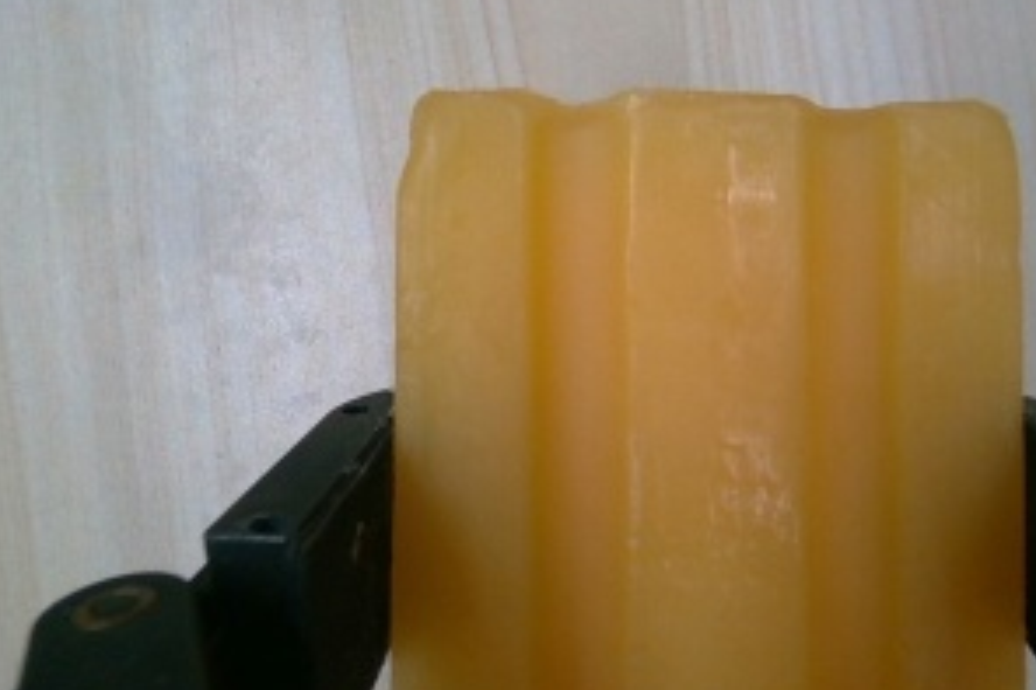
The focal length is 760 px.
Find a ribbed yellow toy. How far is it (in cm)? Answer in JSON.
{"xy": [705, 390], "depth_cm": 7.3}
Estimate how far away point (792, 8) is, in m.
0.17
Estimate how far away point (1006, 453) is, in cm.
7.9
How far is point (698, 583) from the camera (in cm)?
7.5
